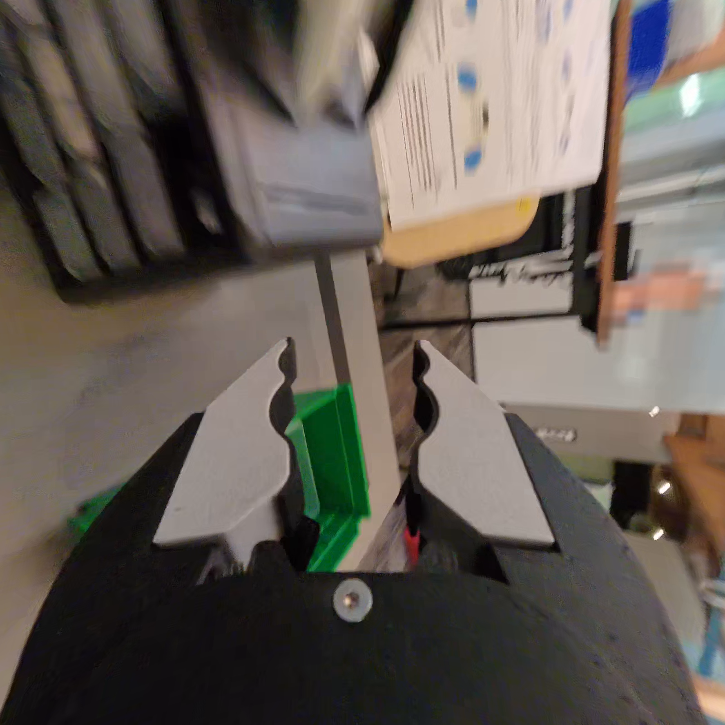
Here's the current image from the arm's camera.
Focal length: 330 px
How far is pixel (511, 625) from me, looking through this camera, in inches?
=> 1.8 in
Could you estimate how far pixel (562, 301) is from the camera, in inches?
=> 154.1 in
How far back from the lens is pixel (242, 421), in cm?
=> 8.7 cm
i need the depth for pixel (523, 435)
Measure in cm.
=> 8.5 cm
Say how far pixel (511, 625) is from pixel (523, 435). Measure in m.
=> 0.048 m
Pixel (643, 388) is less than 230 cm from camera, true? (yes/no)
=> no
